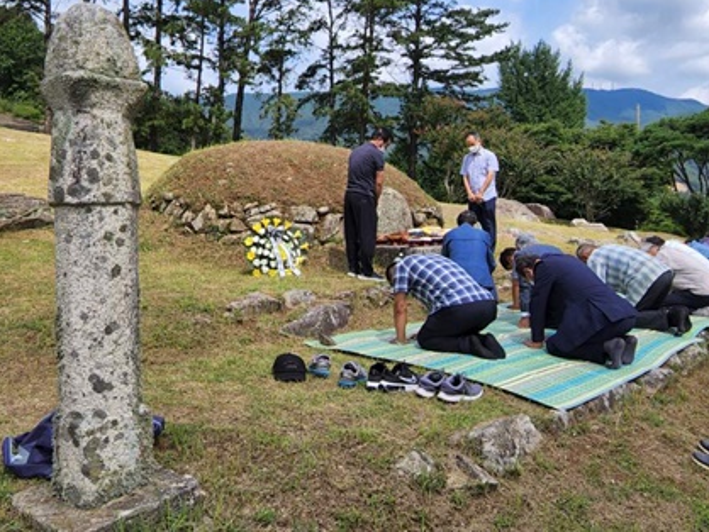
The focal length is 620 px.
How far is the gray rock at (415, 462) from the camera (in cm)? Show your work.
Endpoints: (394, 465), (435, 465)
True span ≈ 23.5 cm
Span in the image = 435 − 394 = 41 px
Depth = focal length × true span ÷ span in the image = 620 × 23.5 ÷ 41 = 355.4 cm
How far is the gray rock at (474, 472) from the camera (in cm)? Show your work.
Endpoints: (447, 482), (499, 482)
True span ≈ 29.8 cm
Span in the image = 499 − 447 = 52 px
Depth = focal length × true span ÷ span in the image = 620 × 29.8 ÷ 52 = 355.3 cm
